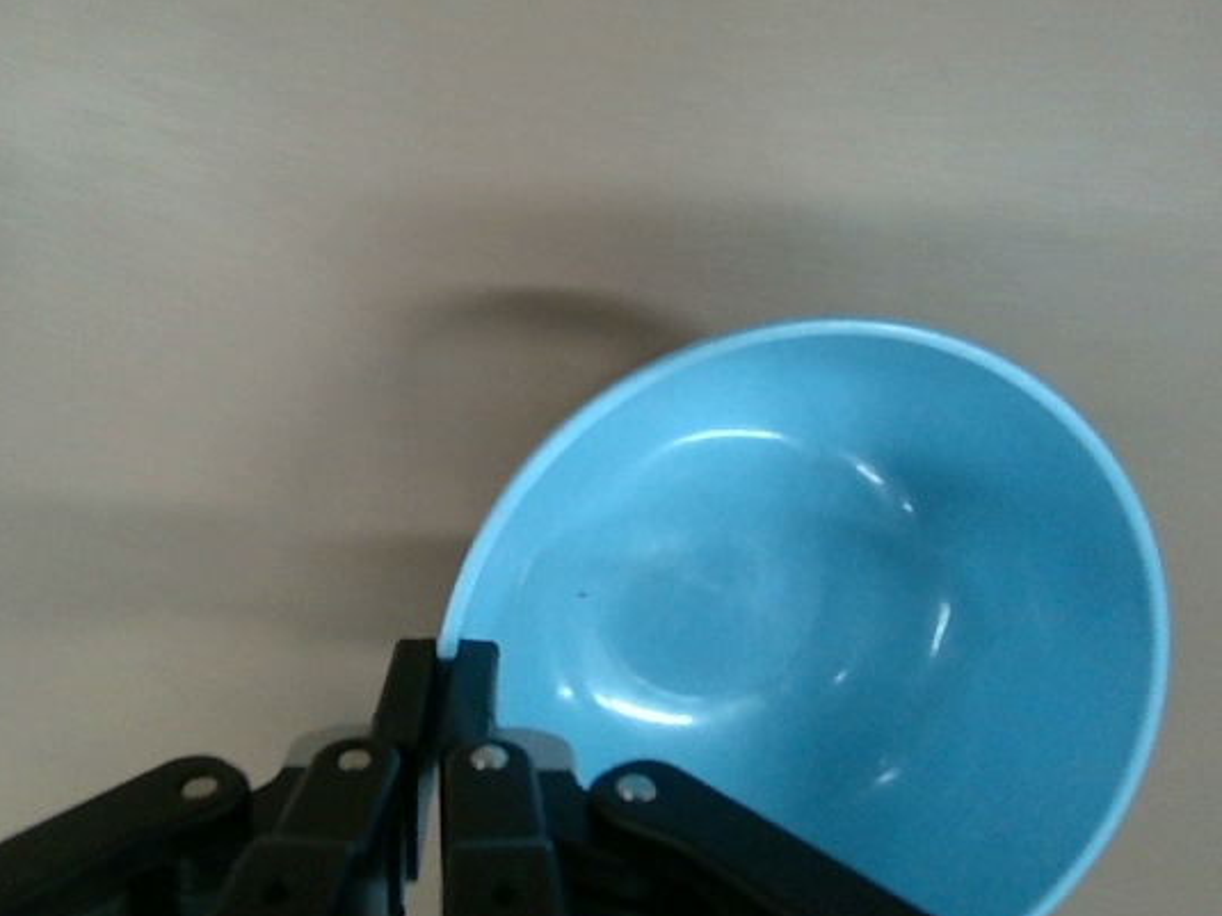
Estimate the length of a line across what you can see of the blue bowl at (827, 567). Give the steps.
Actual size ≈ 12.6 cm
Edges: (528, 464), (1160, 713)
Size in pixels = √((1160 - 528)² + (713 - 464)²) = 679 px
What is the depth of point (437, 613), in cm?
22.7
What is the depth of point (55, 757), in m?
0.23
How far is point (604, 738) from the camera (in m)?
0.20
